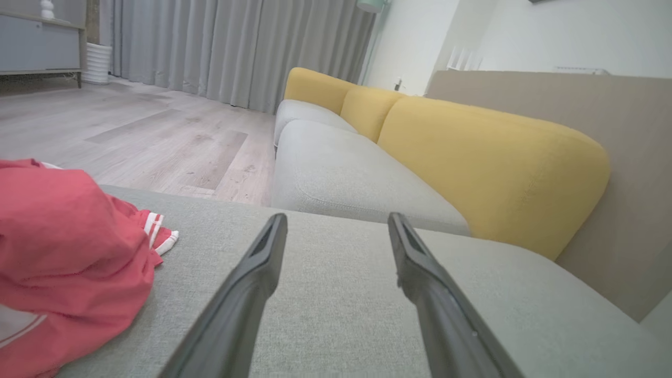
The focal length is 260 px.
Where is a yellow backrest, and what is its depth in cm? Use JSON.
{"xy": [514, 167], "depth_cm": 72.4}
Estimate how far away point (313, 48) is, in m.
3.192
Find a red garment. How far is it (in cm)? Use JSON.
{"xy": [77, 256], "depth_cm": 14.5}
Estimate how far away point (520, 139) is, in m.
0.735
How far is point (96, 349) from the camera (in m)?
0.169
